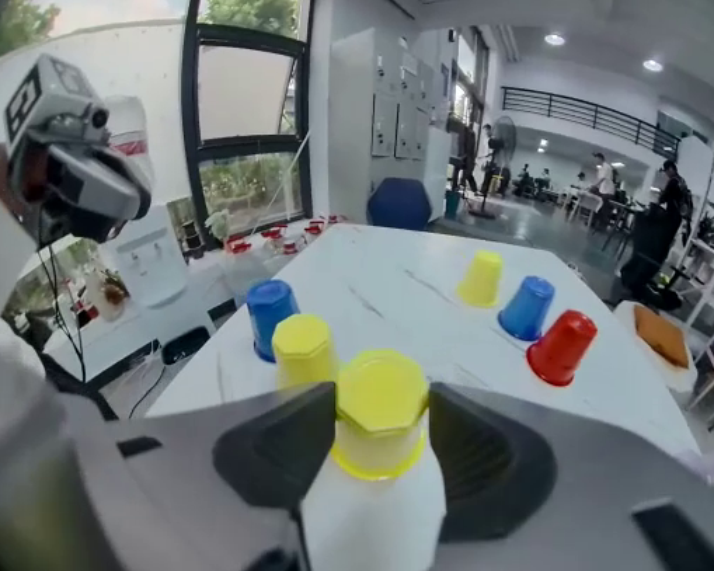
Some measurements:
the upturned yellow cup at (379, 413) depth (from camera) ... 102 millimeters
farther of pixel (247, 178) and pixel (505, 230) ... pixel (505, 230)
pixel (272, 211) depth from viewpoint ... 1858 millimeters
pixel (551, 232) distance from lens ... 2408 millimeters
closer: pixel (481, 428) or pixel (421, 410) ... pixel (481, 428)
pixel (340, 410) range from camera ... 106 millimeters
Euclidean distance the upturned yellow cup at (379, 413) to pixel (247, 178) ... 1934 millimeters
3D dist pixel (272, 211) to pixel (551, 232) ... 3804 millimeters
